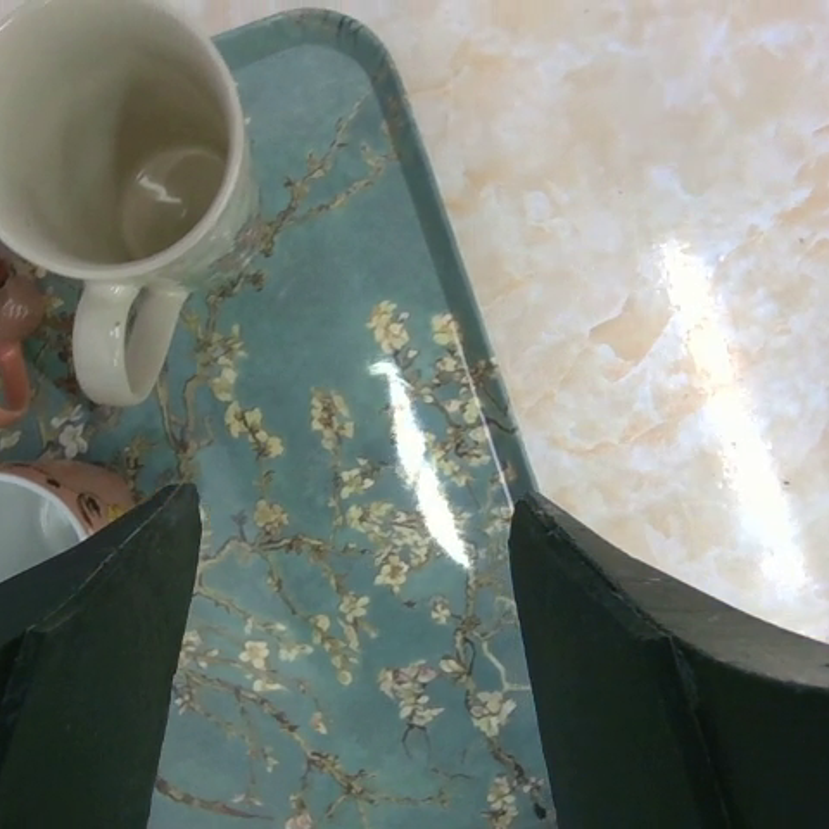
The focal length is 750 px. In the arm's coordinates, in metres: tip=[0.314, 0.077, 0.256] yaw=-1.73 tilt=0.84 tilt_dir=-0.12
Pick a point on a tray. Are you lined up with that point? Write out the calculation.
Tray: at (327, 406)
Where the gripper would land if lowered straight down: (368, 438)
Offset right in the picture ~ -0.021 m
Offset up in the picture ~ 0.016 m
Picture right, in the arm's axes = (cos(yaw), sin(yaw)) = (cos(-1.73), sin(-1.73)) = (-0.159, -0.987)
Picture up, in the arm's axes = (-sin(yaw), cos(yaw)) = (0.987, -0.159)
Move = offset right * picture right + offset up * picture up = -0.021 * (-0.159, -0.987) + 0.016 * (0.987, -0.159) = (0.019, 0.018) m
Target = tip + move = (0.314, 0.077) + (0.019, 0.018) = (0.333, 0.095) m
Length of the move = sqrt(0.019**2 + 0.018**2) = 0.026 m
Lined up (within 0.02 m)? 0.026 >= 0.02, so no
